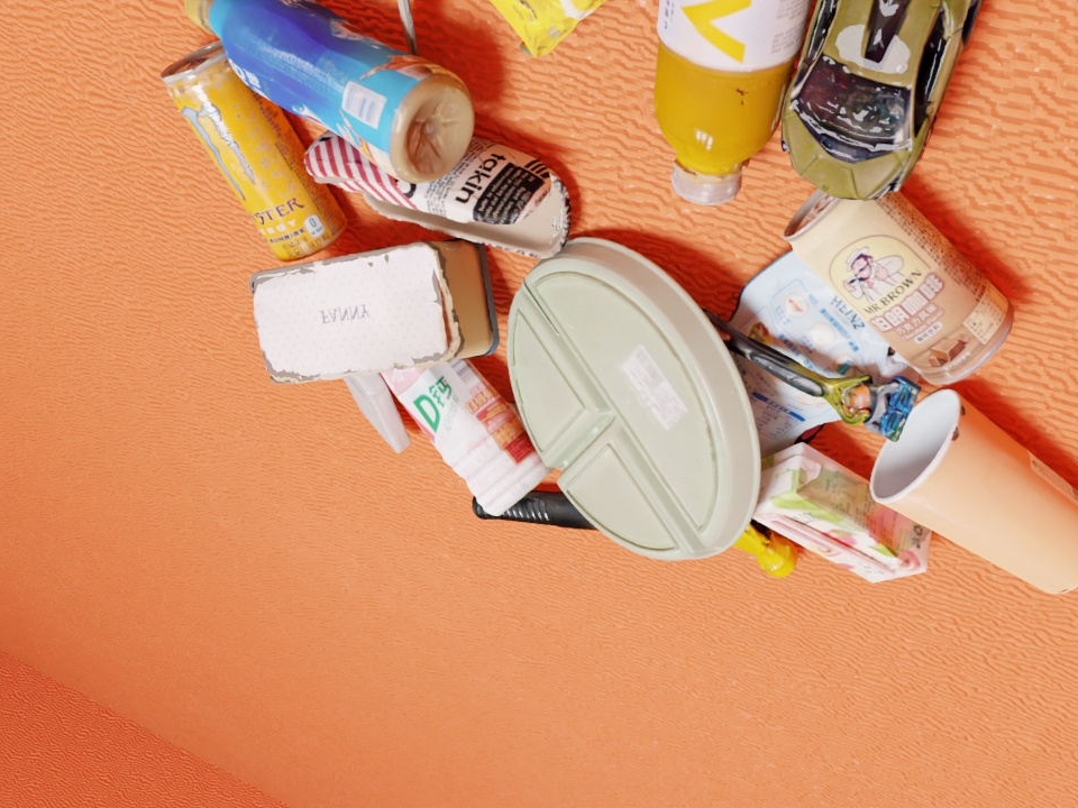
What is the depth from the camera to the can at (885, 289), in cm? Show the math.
Edges: (814, 191), (985, 362)
Real span across the line of sight ≈ 12.5 cm
Span in the image = sqrt((985 - 814)^2 + (362 - 191)^2) = 242 px
Focal length ≈ 1030 px
Distance from the camera = focal length * real span / span in the image = 1030 * 12.5 / 242 = 53.2 cm
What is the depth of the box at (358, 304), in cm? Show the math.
Edges: (257, 331), (491, 292)
Real span across the line of sight ≈ 16.6 cm
Span in the image = sqrt((491 - 257)^2 + (331 - 292)^2) = 237 px
Distance from the camera = focal length * real span / span in the image = 1030 * 16.6 / 237 = 72.1 cm
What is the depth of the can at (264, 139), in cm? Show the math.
Edges: (191, 51), (322, 249)
Real span across the line of sight ≈ 16.3 cm
Span in the image = sqrt((322 - 191)^2 + (249 - 51)^2) = 237 px
Distance from the camera = focal length * real span / span in the image = 1030 * 16.3 / 237 = 70.8 cm
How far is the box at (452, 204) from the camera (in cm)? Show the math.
Edges: (309, 146), (570, 219)
Real span across the line of sight ≈ 16.9 cm
Span in the image = sqrt((570 - 309)^2 + (219 - 146)^2) = 271 px
Distance from the camera = focal length * real span / span in the image = 1030 * 16.9 / 271 = 64.2 cm
